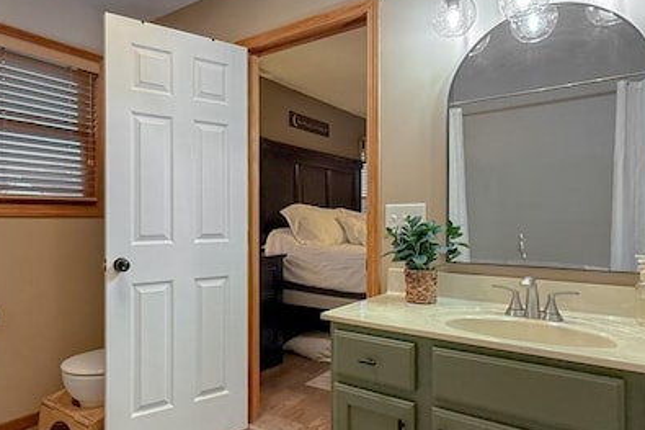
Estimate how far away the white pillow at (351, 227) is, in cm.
444.1
